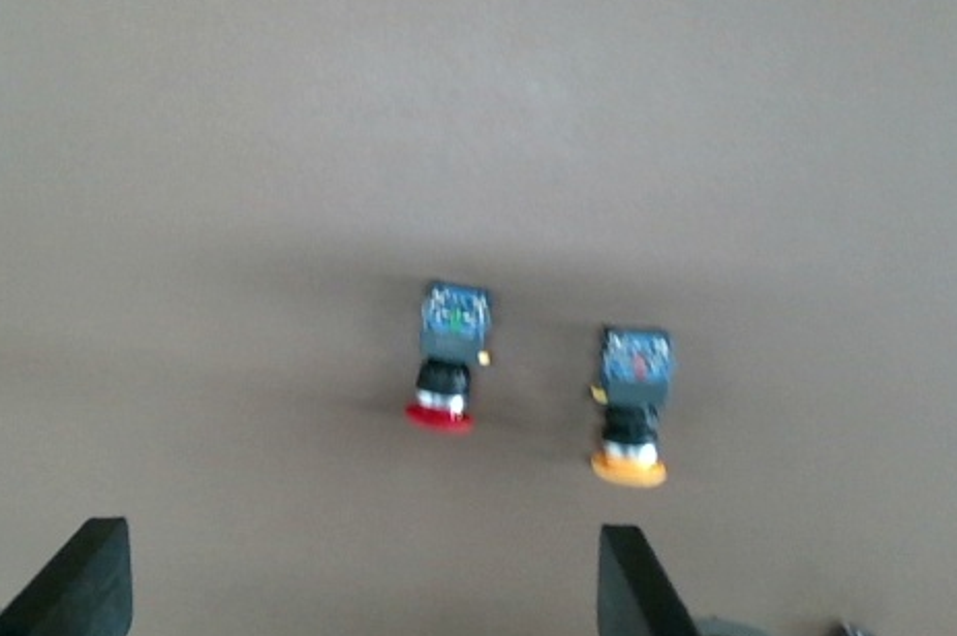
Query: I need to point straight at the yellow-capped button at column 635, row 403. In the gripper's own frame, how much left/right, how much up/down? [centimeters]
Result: right: 12.3 cm and down: 4.8 cm
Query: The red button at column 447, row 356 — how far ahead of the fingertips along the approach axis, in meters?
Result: about 0.258 m
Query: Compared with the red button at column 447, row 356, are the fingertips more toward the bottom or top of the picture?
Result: bottom
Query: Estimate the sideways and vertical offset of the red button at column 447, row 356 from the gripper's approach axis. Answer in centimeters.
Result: right: 2.5 cm and down: 2.5 cm
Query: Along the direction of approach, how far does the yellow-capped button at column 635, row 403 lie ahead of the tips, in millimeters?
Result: about 249 mm
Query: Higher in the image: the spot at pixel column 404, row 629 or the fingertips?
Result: the fingertips
